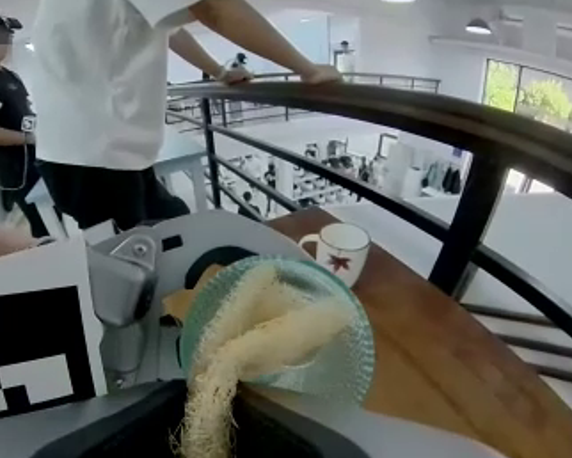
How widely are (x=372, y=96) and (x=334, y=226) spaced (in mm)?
303

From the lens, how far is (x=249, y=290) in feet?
0.367

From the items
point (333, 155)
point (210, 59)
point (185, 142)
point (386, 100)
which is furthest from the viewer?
point (333, 155)

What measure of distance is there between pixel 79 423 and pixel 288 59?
27.67 inches

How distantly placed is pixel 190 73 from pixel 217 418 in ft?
13.398

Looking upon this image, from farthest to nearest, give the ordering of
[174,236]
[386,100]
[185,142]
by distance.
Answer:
1. [185,142]
2. [386,100]
3. [174,236]

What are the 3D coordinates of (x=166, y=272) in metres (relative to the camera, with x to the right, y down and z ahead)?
(-0.061, 0.022, 0.127)

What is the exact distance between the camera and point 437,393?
0.983 feet

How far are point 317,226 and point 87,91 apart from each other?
0.613 meters

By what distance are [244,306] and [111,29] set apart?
2.211ft

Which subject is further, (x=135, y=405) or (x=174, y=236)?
(x=174, y=236)

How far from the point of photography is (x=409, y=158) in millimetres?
4769

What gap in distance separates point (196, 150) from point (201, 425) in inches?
47.20

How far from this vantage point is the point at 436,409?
0.282 meters

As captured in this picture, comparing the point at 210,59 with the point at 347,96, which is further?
the point at 210,59

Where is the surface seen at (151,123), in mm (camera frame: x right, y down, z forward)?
(-329, -280, 609)

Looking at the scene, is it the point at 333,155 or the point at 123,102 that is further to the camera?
the point at 333,155

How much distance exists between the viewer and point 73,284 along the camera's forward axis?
0.077 meters

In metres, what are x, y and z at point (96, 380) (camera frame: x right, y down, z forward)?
(-0.070, 0.060, 0.077)

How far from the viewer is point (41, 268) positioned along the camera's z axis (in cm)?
6.8

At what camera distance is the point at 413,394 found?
0.299 meters

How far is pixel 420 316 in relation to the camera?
406 mm

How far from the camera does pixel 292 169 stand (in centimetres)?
404.5
